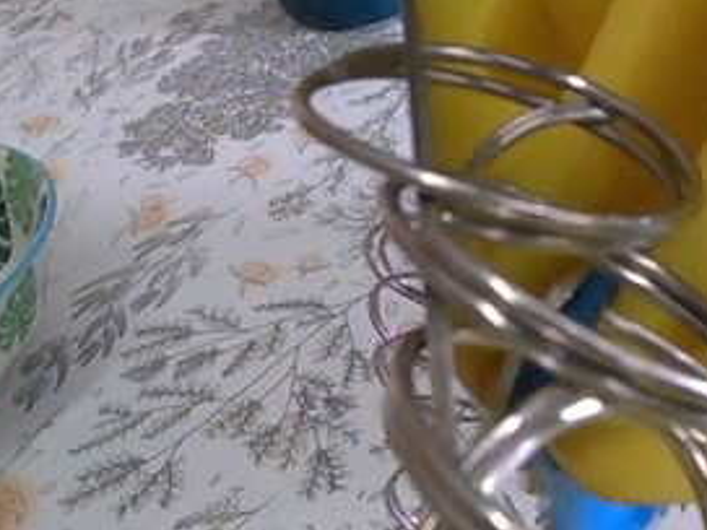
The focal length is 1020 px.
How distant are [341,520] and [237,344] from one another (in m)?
0.085

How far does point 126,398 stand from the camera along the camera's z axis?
1.114 feet

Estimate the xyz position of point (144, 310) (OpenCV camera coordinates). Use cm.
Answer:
(-7.1, 1.6, 37.1)

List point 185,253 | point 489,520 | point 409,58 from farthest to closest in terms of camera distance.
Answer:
point 185,253, point 409,58, point 489,520

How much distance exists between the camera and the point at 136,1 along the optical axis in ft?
1.884

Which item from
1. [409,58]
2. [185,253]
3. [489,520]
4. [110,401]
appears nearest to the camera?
[489,520]

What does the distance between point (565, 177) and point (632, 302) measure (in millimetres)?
13

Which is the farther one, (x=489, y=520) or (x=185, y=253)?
(x=185, y=253)

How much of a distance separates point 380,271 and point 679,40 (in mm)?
291

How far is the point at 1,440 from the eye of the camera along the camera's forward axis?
336mm

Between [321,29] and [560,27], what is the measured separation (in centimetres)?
44.1

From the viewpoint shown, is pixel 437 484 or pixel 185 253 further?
pixel 185 253

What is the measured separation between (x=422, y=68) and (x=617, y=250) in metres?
0.024

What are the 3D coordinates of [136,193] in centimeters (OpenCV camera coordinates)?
(-8.6, -2.9, 42.9)

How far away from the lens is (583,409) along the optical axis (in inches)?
2.36

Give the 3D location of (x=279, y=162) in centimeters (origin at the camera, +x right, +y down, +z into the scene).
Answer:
(-2.9, -4.2, 42.8)

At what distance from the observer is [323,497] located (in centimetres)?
29.2

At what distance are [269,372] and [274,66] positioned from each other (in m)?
0.203

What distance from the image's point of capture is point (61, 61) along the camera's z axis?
53.2 cm

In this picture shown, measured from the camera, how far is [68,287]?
1.279 ft

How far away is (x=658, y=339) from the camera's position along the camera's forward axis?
64 mm

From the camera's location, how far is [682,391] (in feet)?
0.182
